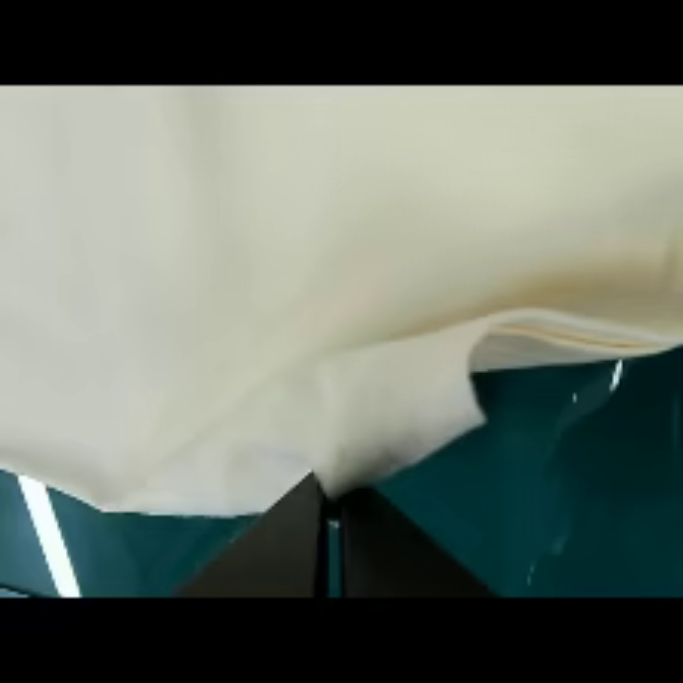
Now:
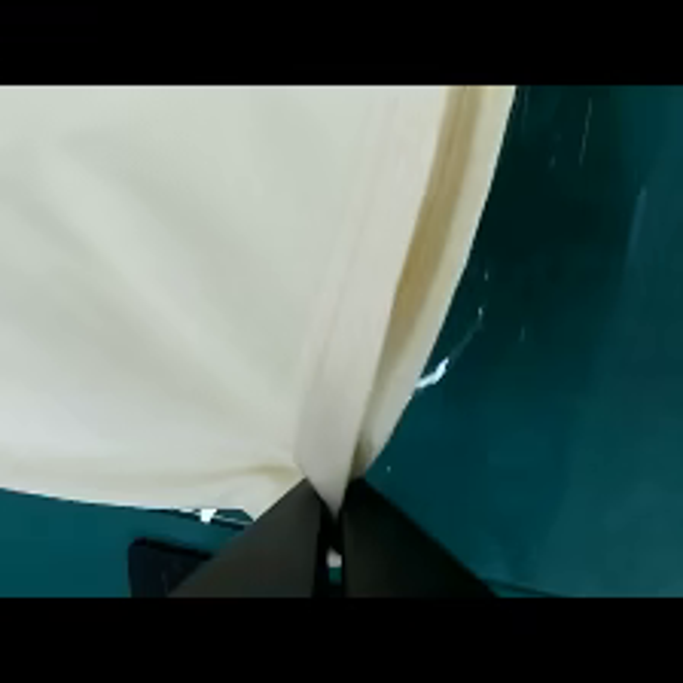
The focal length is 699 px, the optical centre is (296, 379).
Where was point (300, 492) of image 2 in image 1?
on the gripper
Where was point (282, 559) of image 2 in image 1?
on the gripper
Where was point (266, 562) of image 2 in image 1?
on the gripper
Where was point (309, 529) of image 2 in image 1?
on the gripper
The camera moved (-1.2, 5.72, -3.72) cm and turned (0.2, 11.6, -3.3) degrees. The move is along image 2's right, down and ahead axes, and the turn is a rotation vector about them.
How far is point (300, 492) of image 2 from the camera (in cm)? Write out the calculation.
Match in image 1: it moves with the camera, so can't triangulate
Estimated depth: about 14.8 cm
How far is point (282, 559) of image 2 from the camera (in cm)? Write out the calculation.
Match in image 1: it moves with the camera, so can't triangulate
Estimated depth: about 11.5 cm
